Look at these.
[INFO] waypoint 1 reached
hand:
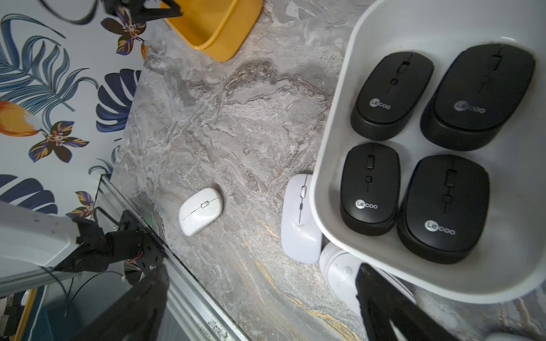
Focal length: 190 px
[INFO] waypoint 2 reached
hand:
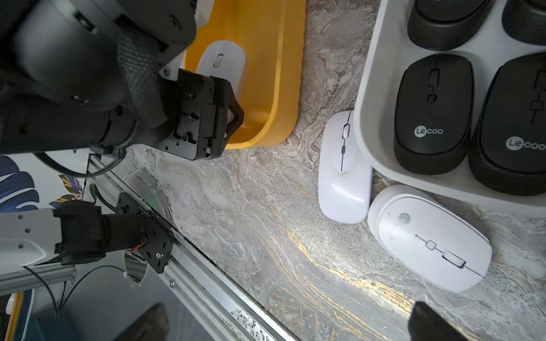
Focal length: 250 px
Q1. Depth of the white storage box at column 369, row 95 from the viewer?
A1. Approximately 8.0 inches

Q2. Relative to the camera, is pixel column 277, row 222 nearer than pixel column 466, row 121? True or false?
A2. False

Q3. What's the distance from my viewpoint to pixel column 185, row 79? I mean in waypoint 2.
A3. Approximately 8.4 inches

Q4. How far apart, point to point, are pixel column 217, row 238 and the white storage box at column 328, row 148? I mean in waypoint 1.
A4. Approximately 9.7 inches

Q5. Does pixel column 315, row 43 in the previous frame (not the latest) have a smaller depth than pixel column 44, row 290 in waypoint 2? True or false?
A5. True

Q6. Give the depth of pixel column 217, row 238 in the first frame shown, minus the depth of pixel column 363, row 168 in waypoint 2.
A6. 4.3 inches

